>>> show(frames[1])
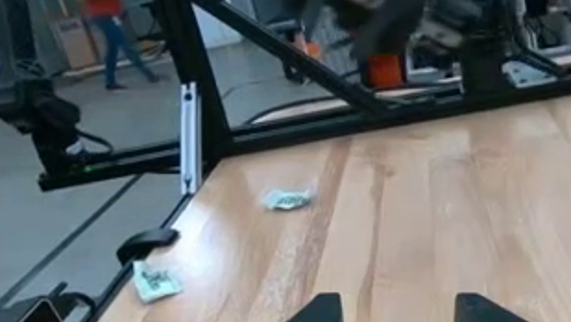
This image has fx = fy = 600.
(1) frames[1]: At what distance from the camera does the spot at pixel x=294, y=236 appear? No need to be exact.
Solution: about 543 millimetres
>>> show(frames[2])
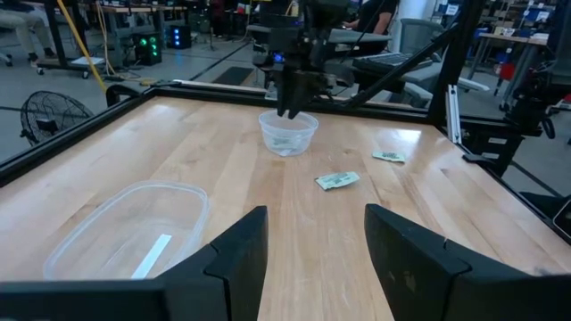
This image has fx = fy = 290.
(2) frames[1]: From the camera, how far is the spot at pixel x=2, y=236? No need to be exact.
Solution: about 3185 millimetres
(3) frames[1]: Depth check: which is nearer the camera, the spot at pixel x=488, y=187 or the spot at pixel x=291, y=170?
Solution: the spot at pixel x=488, y=187
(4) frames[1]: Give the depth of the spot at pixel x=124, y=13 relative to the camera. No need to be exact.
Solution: about 4545 millimetres
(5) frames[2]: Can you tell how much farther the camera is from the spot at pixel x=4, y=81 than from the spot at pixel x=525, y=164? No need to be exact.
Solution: about 459 millimetres
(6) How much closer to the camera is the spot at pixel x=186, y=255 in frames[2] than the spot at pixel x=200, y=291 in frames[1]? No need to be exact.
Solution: 201 millimetres
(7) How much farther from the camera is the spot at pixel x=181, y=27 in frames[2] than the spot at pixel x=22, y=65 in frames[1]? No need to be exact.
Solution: 3481 millimetres
